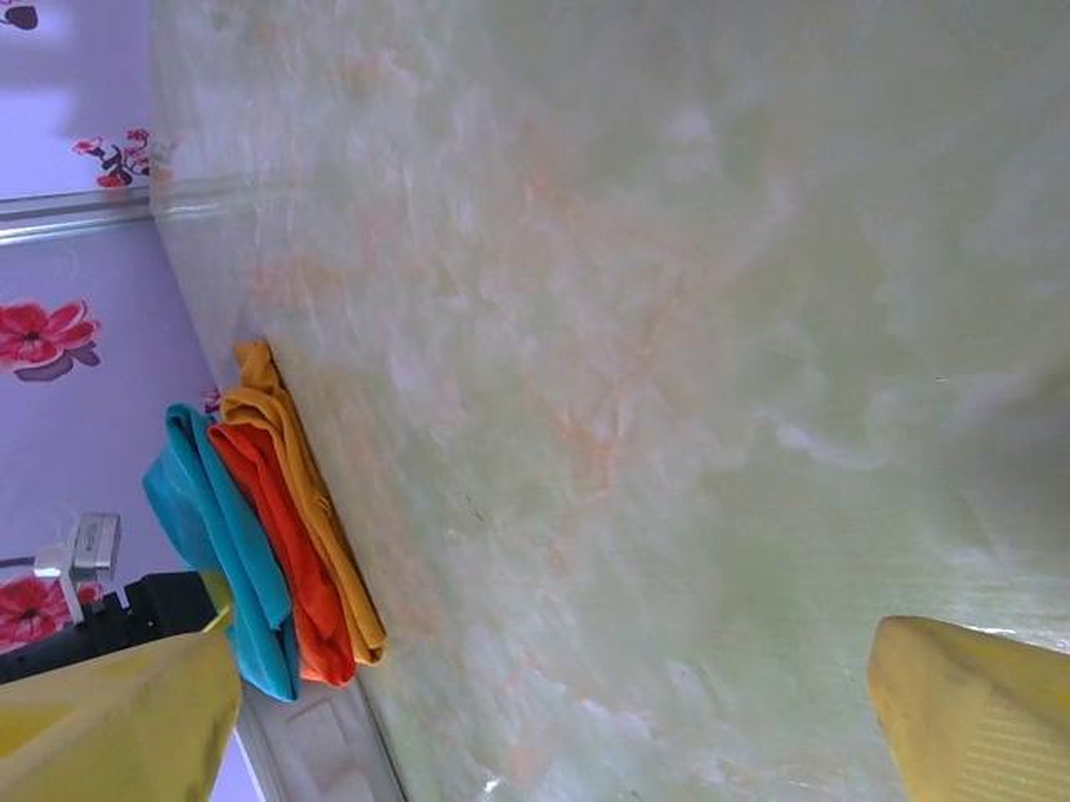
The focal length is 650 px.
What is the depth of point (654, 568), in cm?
17.4
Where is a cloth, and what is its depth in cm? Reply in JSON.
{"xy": [213, 530], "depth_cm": 41.3}
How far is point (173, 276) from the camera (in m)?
0.734
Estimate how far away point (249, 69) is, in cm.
30.8
